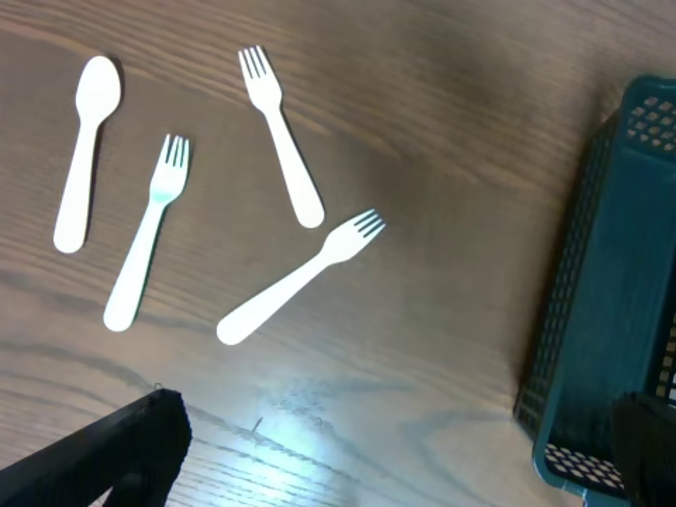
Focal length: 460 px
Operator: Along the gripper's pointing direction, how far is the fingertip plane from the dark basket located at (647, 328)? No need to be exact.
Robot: 26 centimeters
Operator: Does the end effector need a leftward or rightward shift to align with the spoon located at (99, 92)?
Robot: left
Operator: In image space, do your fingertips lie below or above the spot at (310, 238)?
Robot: below
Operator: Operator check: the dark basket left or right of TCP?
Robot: right
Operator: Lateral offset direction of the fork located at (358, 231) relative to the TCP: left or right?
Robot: left
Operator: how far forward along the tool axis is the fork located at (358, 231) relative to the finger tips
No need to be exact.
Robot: 28 centimeters
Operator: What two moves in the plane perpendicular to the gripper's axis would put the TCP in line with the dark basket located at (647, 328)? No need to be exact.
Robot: 22 centimeters right, then 16 centimeters down
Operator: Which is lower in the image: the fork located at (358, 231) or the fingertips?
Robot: the fingertips
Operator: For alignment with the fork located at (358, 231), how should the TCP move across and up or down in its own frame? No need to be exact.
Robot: 3 centimeters left, then 8 centimeters down
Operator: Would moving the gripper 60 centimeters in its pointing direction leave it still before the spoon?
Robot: no
